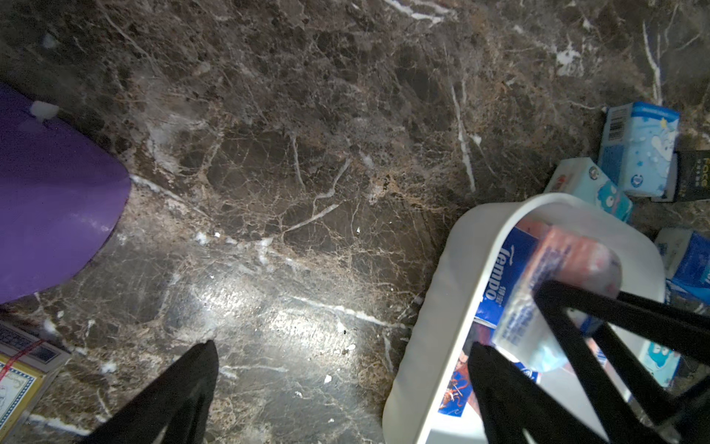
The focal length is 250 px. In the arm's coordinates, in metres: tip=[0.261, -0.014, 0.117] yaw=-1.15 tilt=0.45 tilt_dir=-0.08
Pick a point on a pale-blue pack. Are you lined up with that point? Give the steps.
Pale-blue pack: at (639, 150)
Where the gripper would land: (319, 273)
Offset right in the image ≈ 0.274 m
Offset up in the image ≈ 0.090 m
Image right, in the arm's axes = (cos(yaw), sin(yaw)) = (cos(-1.15), sin(-1.15)) = (0.408, -0.913)
Image up, in the arm's axes = (-sin(yaw), cos(yaw)) = (0.913, 0.408)
Move = offset right × image right + offset up × image up = 0.274 × (0.408, -0.913) + 0.090 × (0.913, 0.408) = (0.194, -0.213) m
New position = tip + move = (0.261, -0.014) + (0.194, -0.213) = (0.455, -0.227) m
Distance to move = √(0.194² + (-0.213)²) = 0.288 m
Lined up (within 0.02 m)? 0.288 ≥ 0.02, so no
